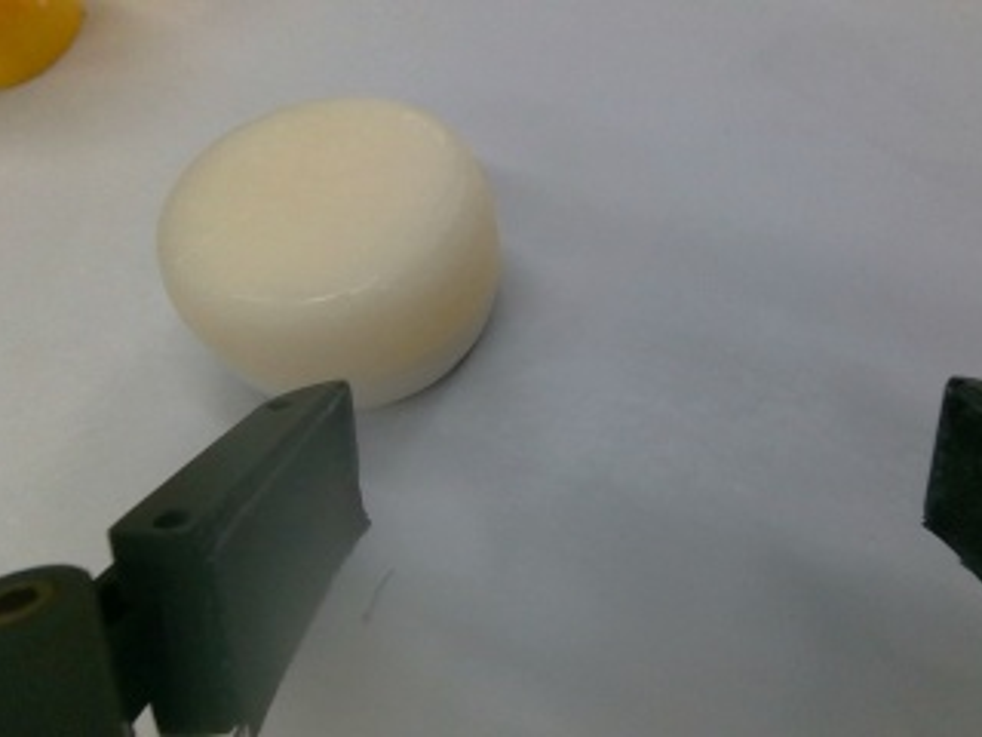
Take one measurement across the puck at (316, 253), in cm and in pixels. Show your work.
Physical size: about 6.6 cm
Edge pixels: (158, 253), (498, 253)
Apparent size = 498 - 158 = 340 px
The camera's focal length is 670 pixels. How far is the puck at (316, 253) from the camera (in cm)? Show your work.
Depth = focal length * physical size / apparent size = 670 * 6.6 / 340 = 13.0 cm
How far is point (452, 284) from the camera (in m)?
0.131
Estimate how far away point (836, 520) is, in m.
0.133
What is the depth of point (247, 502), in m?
0.068
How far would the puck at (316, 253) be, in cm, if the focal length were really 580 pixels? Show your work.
Depth = focal length * physical size / apparent size = 580 * 6.6 / 340 = 11.3 cm
